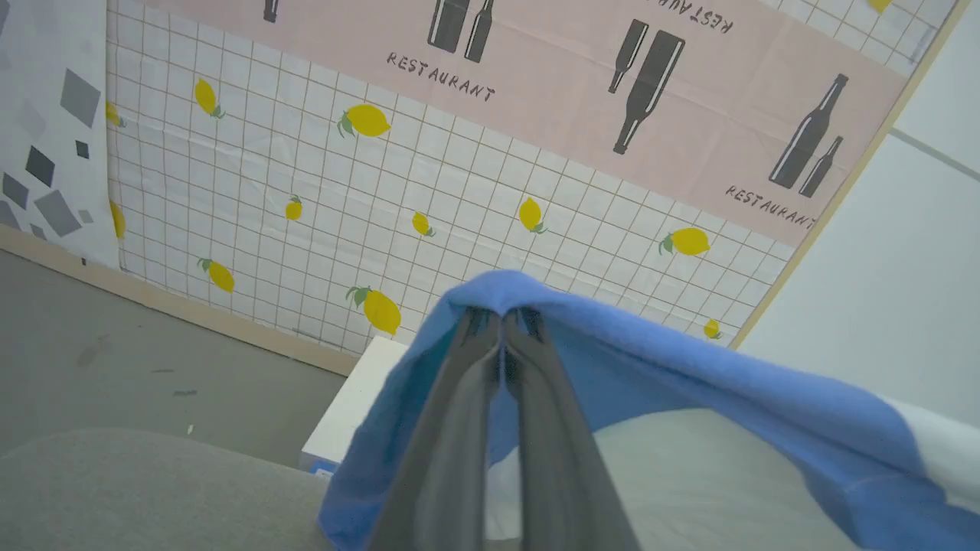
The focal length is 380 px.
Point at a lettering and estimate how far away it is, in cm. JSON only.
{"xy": [413, 66], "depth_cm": 59.4}
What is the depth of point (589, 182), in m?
0.64
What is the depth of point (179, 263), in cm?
77.9
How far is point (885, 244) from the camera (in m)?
0.78
